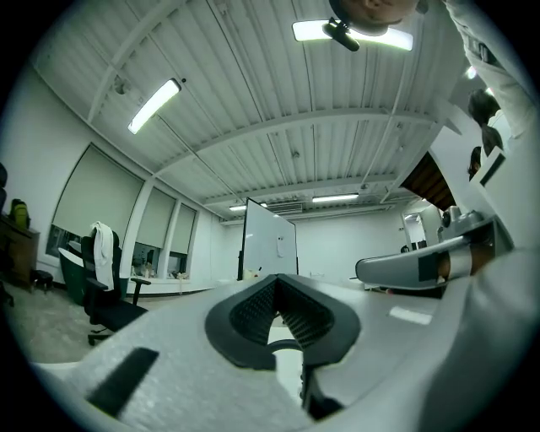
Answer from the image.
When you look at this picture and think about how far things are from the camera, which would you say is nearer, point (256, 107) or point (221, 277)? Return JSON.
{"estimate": "point (256, 107)"}
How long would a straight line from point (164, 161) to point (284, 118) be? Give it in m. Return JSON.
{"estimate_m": 2.61}
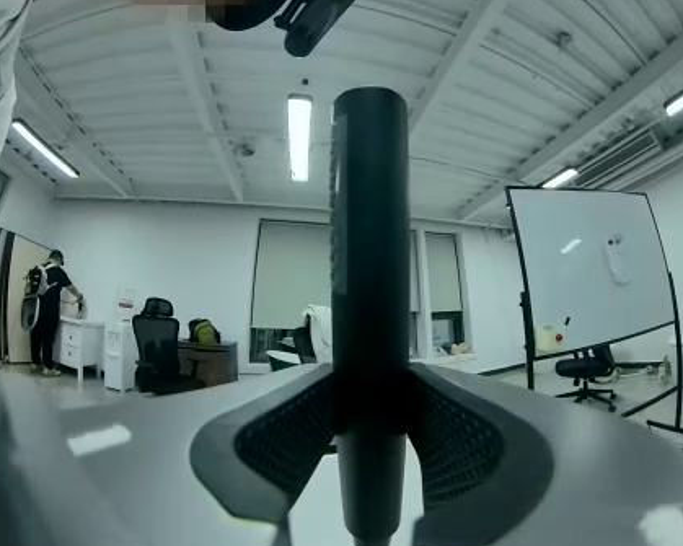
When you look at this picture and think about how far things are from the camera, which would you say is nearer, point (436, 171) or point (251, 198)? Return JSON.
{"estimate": "point (436, 171)"}
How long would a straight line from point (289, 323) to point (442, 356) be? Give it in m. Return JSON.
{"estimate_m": 2.41}
